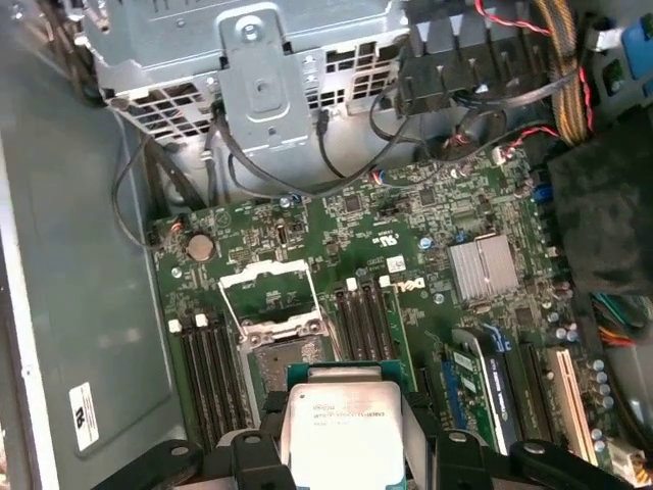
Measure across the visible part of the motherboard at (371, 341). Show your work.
Actual span ~ 30.9 cm
Edge pixels: (175, 376), (570, 306)
Apparent span = sqrt((570 - 175)**2 + (376 - 306)**2) = 401 px
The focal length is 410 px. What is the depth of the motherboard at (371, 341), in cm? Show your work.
Distance from the camera = focal length * actual span / apparent span = 410 * 30.9 / 401 = 31.6 cm
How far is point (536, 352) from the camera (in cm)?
30.6
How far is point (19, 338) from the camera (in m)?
0.167
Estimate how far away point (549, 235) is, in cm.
30.6
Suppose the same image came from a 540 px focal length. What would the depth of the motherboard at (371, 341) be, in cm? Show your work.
Distance from the camera = focal length * actual span / apparent span = 540 * 30.9 / 401 = 41.6 cm
